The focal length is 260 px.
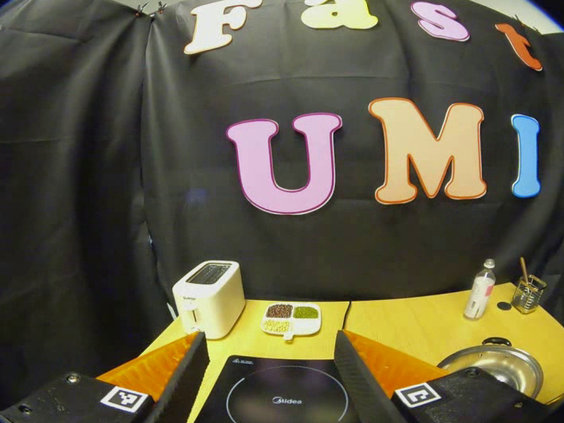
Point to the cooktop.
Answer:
[279, 417]

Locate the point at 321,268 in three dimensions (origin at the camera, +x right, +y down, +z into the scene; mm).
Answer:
(114, 185, 710)

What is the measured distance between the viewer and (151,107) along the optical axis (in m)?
0.712

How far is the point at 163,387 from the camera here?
0.248ft

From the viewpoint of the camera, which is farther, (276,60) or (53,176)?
(276,60)

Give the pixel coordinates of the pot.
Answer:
(495, 365)

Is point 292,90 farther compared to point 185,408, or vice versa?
point 292,90

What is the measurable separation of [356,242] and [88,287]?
2.569ft

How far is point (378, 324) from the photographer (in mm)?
573

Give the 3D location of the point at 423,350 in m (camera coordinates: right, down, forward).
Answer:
(0.333, 0.356, 0.436)

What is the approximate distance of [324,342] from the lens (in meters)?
0.524

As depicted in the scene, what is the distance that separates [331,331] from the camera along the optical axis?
0.568 meters

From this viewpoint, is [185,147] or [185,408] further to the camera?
[185,147]

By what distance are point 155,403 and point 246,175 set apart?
66.4cm

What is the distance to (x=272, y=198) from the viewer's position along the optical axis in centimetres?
69.3

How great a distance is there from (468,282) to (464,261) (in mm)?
97

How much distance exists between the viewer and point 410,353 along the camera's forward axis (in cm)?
43.5

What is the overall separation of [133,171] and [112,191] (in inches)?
4.55

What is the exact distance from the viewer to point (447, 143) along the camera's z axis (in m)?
0.548
